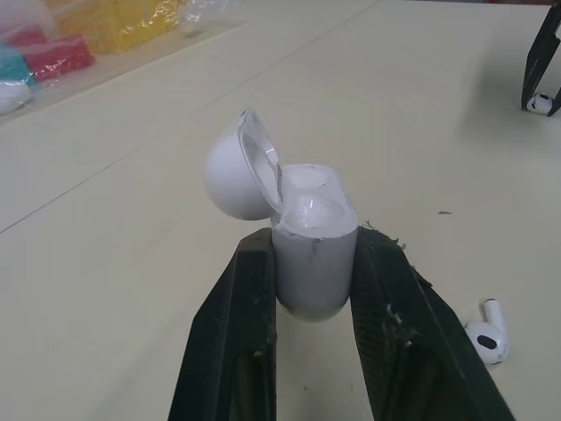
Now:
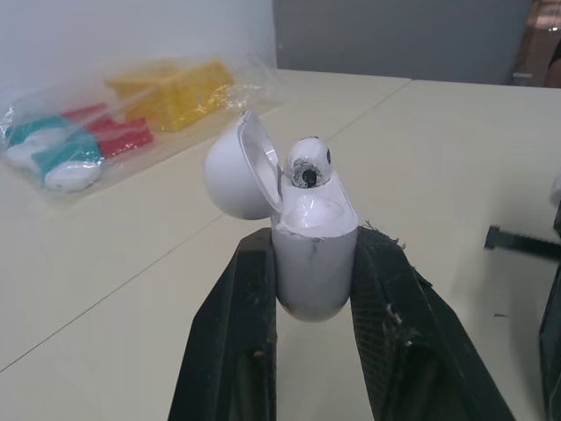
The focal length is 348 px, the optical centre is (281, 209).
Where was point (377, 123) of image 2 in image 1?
[337, 44]
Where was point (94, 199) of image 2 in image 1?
[23, 120]
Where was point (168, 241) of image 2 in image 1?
[107, 161]
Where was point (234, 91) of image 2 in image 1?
[184, 5]
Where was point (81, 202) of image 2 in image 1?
[7, 123]
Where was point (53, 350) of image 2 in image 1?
out of view
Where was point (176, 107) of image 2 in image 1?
[116, 20]
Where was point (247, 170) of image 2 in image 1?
moved
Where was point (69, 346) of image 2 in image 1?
out of view
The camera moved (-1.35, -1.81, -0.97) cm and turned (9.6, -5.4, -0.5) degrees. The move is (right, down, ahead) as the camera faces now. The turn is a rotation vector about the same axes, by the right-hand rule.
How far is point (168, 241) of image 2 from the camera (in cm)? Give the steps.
In image 1: (107, 161)
Lens distortion: small
Corrected for the turn = (107, 161) rotated by (-9.6, 5.4, 0.5) degrees = (148, 219)
Parallax in y = 219 - 241 = -22 px
Pixels from centre = 219 - 209 = 10 px
Depth = (focal length * move down - pixels from centre * move ahead) / parallax = (348 * (-1.81) - 10 * (-0.97)) / (-22) = (-629.88 - (-9.7)) / (-22) = -620.18 / (-22) = 28.2 cm
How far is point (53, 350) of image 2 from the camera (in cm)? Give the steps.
In image 1: out of view, so can't triangulate
Estimated depth ≈ 19.7 cm
